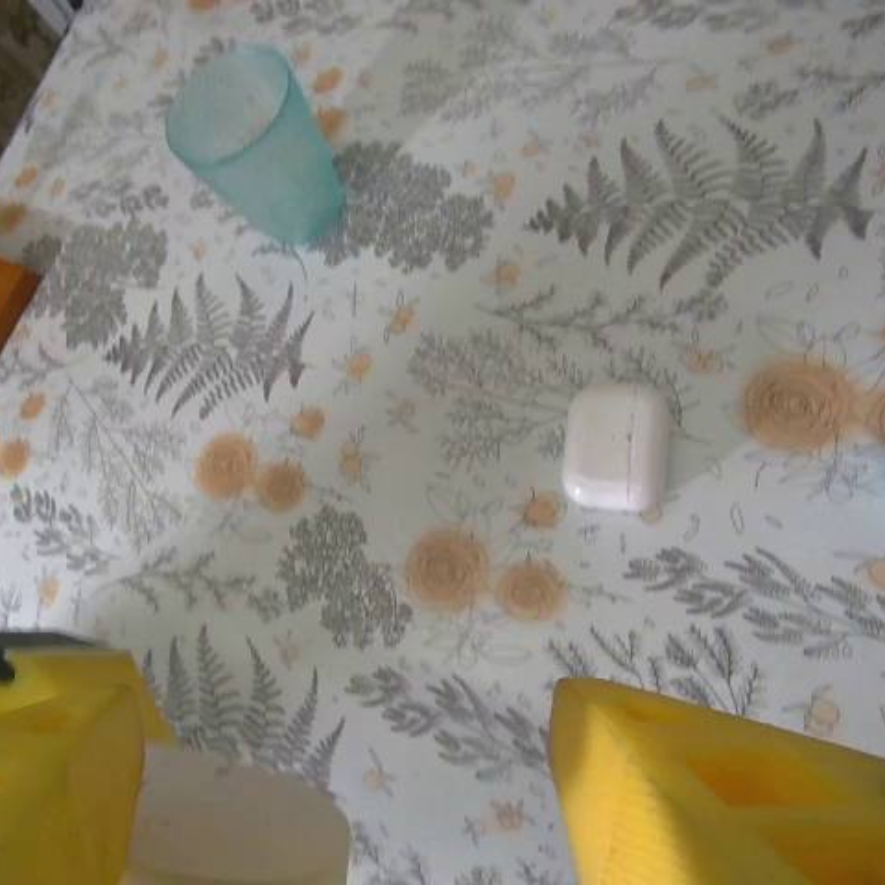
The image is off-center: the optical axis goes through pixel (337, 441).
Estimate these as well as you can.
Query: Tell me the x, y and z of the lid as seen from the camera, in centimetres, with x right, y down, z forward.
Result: (-1.4, 5.3, 9.7)
